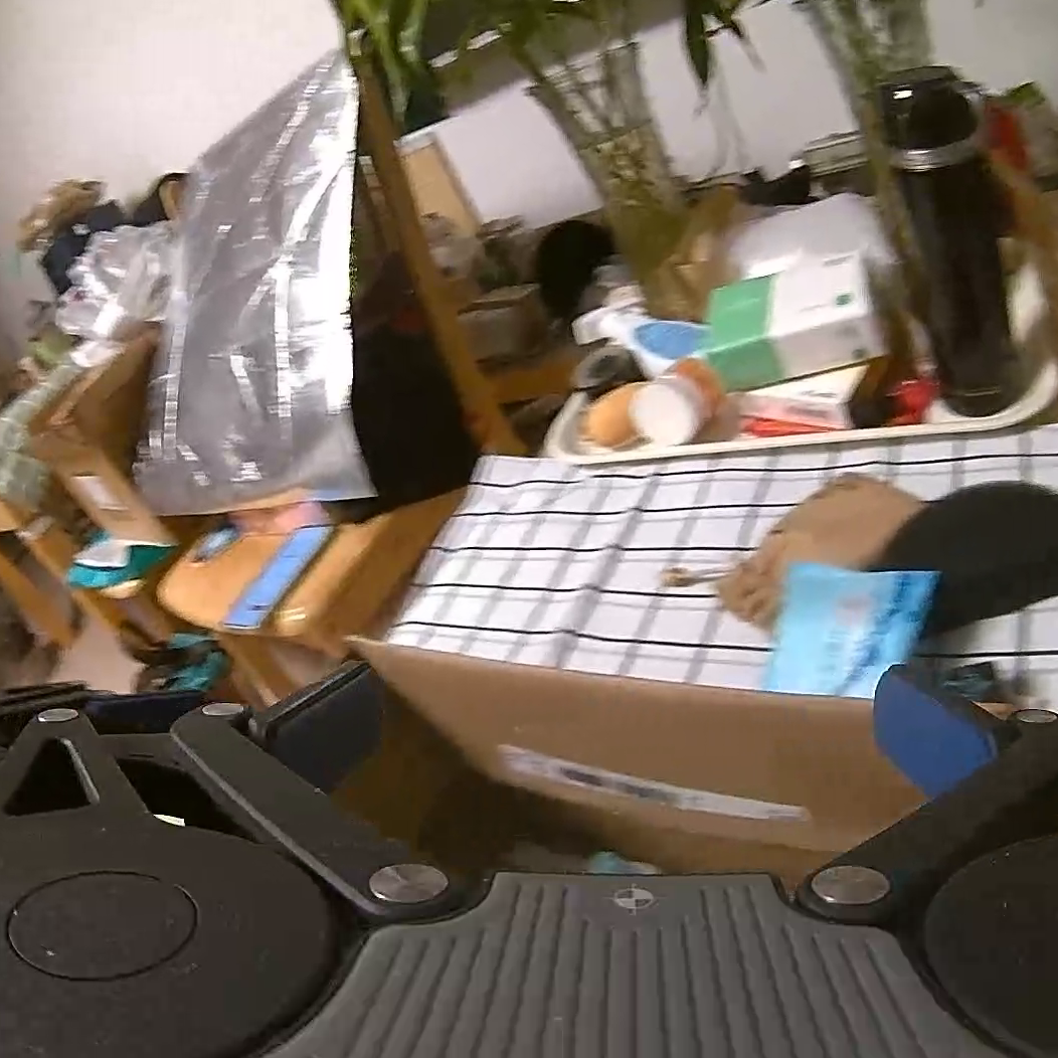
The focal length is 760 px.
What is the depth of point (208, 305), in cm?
83.7
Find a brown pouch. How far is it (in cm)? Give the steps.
Location: (841, 526)
Endpoints: (728, 610), (898, 489)
Size in the image = √((898 - 728)² + (610 - 489)²) = 209 px
Real size ≈ 12.7 cm
Distance = focal length × real size / size in the image = 760 × 12.7 / 209 = 46.2 cm
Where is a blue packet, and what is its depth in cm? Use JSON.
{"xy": [846, 626], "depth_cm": 35.6}
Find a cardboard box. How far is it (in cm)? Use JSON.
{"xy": [718, 775], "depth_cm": 22.6}
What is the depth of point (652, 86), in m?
1.08
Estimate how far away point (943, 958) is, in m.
0.05
